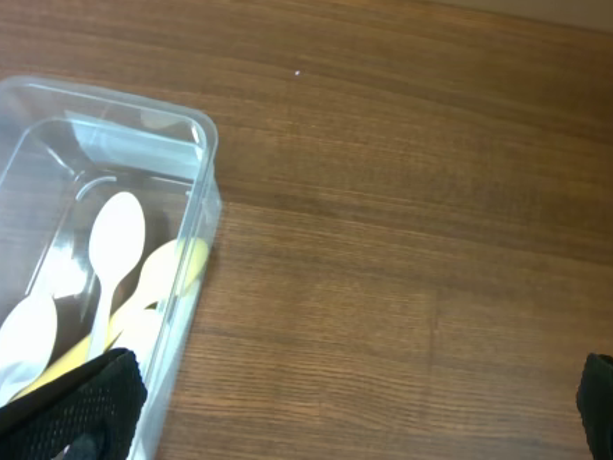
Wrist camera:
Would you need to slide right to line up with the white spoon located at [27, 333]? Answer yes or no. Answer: no
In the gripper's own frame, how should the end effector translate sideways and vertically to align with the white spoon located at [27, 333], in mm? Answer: left by 214 mm; down by 122 mm
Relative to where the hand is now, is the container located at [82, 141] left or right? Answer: left
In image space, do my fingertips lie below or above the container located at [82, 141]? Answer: below
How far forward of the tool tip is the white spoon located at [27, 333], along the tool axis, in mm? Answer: 154 mm
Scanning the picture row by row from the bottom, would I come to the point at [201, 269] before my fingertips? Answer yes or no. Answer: no
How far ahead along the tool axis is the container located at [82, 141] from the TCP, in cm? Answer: 22.9 cm
